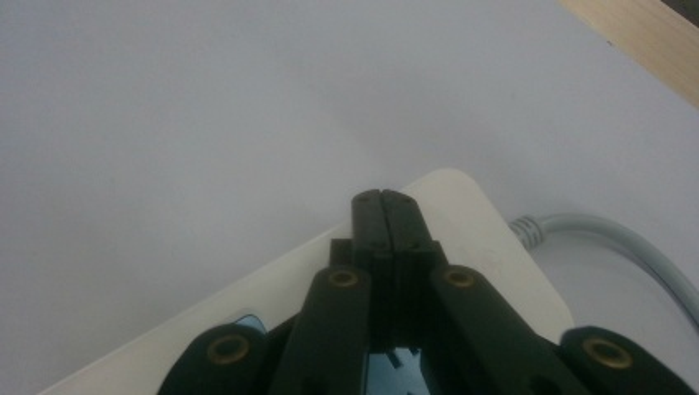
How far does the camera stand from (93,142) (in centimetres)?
14.2

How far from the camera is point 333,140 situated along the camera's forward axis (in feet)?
0.511

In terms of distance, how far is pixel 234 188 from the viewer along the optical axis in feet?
0.470

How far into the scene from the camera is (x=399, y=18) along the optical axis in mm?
183

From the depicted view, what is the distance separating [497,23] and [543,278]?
0.465ft

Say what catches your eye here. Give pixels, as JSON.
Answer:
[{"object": "cable", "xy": [604, 227]}]

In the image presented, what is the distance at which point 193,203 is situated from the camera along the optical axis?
0.458ft

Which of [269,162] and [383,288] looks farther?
[269,162]

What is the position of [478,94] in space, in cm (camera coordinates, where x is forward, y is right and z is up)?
(17.4, 6.3, 5.0)

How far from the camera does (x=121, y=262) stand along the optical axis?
0.129 metres

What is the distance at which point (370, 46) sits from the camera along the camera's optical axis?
0.572 feet

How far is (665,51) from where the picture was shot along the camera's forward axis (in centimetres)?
22.4

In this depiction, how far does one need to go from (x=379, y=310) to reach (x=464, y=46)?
0.506 ft

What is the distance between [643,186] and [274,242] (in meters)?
0.173

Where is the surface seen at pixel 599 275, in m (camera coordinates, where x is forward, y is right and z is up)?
(0.151, 0.106, -0.033)

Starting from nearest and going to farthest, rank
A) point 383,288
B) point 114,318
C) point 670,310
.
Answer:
point 383,288, point 114,318, point 670,310

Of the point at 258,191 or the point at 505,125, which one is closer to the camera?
the point at 258,191

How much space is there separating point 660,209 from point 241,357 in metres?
0.197
